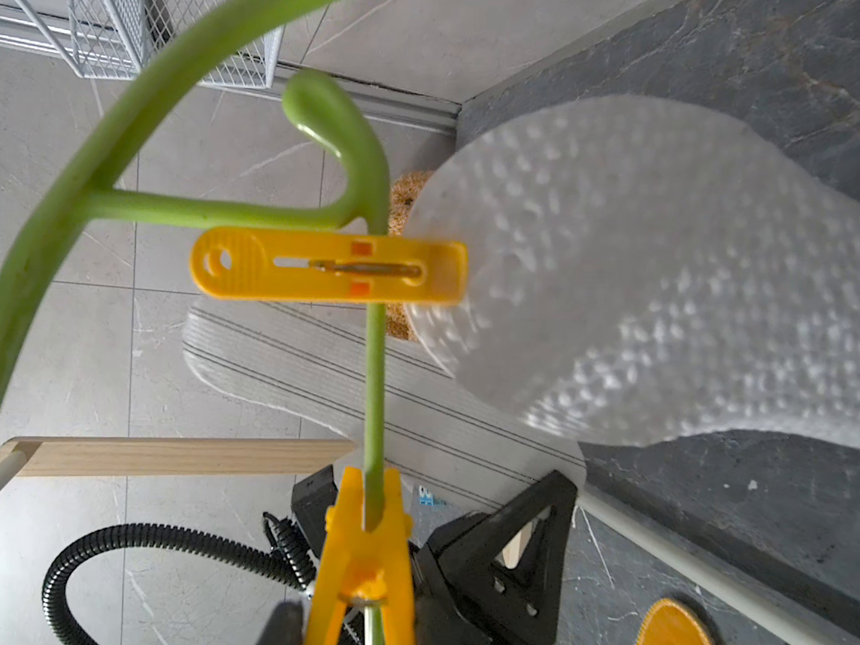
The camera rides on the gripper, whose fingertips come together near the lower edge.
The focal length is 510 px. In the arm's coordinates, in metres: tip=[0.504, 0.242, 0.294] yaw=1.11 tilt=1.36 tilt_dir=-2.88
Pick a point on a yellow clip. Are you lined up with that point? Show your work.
Yellow clip: pixel (356, 588)
Going straight down, the gripper lands at: (382, 625)
Error right in the picture: about -0.003 m
Error up in the picture: about 0.006 m
Picture right, in the arm's axes = (cos(yaw), sin(yaw)) = (cos(1.11), sin(1.11)) = (0.445, 0.896)
Picture up, in the arm's axes = (-sin(yaw), cos(yaw)) = (-0.896, 0.445)
Move = error right * picture right + error up * picture up = -0.003 * (0.445, 0.896) + 0.006 * (-0.896, 0.445) = (-0.007, 0.000) m
Goal = tip + move = (0.504, 0.242) + (-0.007, 0.000) = (0.497, 0.242) m
Distance to move = sqrt((-0.007)^2 + 0.000^2) = 0.007 m
Lined up (within 0.02 m)? 0.007 < 0.02, so yes
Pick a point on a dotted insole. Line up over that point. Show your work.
Dotted insole: pixel (724, 292)
Going straight down, the gripper lands at: (382, 625)
Error right in the picture: about 0.019 m
Error up in the picture: about 0.070 m
Picture right, in the arm's axes = (cos(yaw), sin(yaw)) = (cos(1.11), sin(1.11)) = (0.445, 0.896)
Picture up, in the arm's axes = (-sin(yaw), cos(yaw)) = (-0.896, 0.445)
Move = error right * picture right + error up * picture up = 0.019 * (0.445, 0.896) + 0.070 * (-0.896, 0.445) = (-0.054, 0.048) m
Goal = tip + move = (0.504, 0.242) + (-0.054, 0.048) = (0.450, 0.290) m
Distance to move = sqrt((-0.054)^2 + 0.048^2) = 0.072 m
Lined up already (within 0.02 m)? 0.072 >= 0.02, so no
